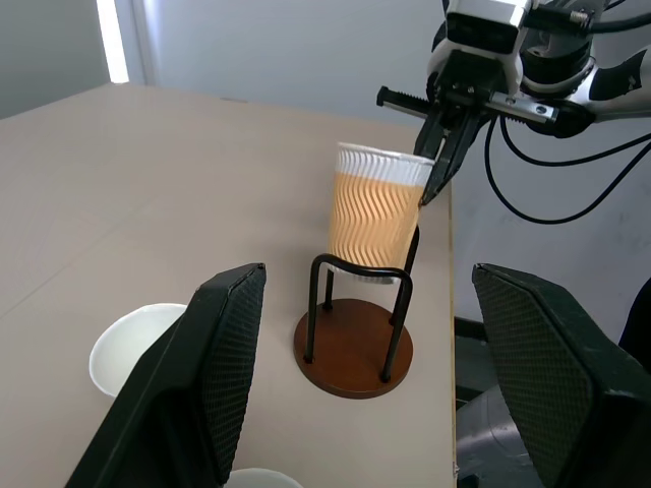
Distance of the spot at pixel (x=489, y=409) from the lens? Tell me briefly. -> Roughly 491 millimeters.
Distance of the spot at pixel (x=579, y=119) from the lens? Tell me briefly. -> Approximately 400 millimeters.
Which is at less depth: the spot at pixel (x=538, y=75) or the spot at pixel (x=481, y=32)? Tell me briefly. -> The spot at pixel (x=481, y=32).
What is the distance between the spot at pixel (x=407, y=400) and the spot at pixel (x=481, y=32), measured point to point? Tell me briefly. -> roughly 262 millimeters
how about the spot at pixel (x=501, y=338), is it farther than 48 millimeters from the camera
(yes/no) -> yes
